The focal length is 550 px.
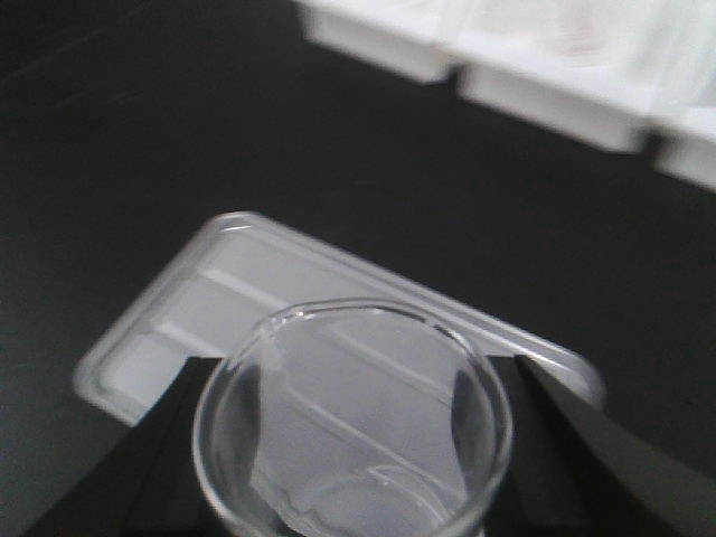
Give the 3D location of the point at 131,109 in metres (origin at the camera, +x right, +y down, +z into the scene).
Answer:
(-0.178, -0.111, 0.439)

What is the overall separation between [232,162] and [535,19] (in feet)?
0.949

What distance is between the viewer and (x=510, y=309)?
326 millimetres

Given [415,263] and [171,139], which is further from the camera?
[171,139]

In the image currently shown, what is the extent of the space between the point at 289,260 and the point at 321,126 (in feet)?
0.452

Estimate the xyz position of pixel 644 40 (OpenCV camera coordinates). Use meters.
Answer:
(0.251, -0.182, 0.487)

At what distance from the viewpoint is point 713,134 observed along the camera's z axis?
345mm

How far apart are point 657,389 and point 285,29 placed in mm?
424

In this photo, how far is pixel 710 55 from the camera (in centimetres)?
34.8

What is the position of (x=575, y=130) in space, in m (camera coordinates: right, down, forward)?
(0.165, -0.090, 0.420)

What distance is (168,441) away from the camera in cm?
8.6

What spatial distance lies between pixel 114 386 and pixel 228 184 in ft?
0.519

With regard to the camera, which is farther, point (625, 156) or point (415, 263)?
point (625, 156)

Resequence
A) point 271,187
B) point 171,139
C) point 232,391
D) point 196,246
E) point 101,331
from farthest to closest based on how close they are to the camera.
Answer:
point 171,139, point 271,187, point 196,246, point 101,331, point 232,391

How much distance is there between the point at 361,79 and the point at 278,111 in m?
0.081

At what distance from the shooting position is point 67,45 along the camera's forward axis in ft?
1.627

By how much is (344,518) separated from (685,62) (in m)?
0.358

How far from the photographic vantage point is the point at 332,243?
0.354 meters

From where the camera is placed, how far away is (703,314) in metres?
0.328

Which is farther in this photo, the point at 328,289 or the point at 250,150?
the point at 250,150

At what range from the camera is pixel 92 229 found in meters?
0.358

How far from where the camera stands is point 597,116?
15.69 inches

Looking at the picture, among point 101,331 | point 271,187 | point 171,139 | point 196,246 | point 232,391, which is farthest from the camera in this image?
point 171,139
